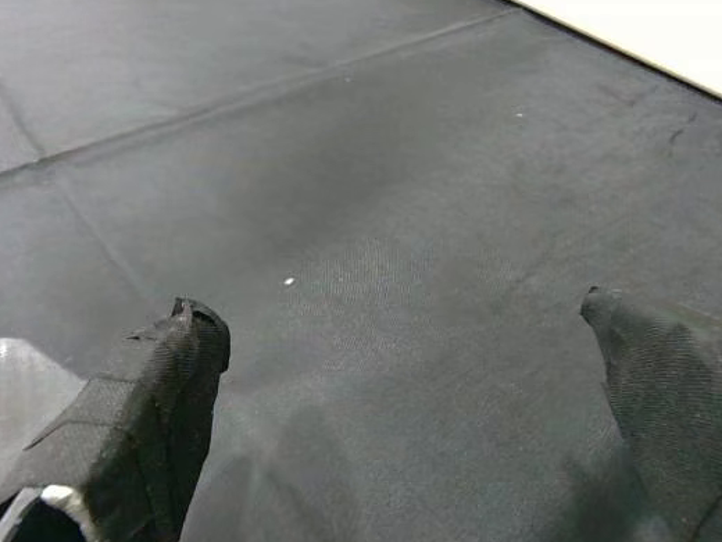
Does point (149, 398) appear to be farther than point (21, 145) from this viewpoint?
No

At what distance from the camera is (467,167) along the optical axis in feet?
0.734

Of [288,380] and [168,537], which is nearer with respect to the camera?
[168,537]

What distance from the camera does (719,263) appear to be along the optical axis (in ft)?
0.626

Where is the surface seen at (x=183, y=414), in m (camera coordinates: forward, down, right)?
(0.082, 0.021, -0.025)

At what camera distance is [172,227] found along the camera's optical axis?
0.636ft

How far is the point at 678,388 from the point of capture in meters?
0.077

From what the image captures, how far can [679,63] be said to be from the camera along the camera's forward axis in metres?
0.279

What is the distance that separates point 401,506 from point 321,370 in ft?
0.137

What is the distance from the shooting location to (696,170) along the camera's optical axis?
228 mm

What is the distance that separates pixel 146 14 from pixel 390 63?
143 mm

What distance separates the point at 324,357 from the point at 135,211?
0.091 metres

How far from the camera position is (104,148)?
0.734 ft

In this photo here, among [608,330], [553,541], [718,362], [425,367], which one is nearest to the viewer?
[718,362]

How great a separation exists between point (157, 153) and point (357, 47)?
12.4 cm

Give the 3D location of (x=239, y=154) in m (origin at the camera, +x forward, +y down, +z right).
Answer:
(0.224, -0.046, -0.048)

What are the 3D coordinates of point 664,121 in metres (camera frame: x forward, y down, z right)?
(0.254, -0.068, 0.138)

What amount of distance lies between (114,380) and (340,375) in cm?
8.8

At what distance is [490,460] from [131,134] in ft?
0.611

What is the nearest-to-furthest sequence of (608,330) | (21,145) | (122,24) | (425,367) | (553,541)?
(608,330) → (553,541) → (425,367) → (21,145) → (122,24)

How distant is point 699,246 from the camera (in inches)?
7.72

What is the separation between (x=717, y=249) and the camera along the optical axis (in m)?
0.195
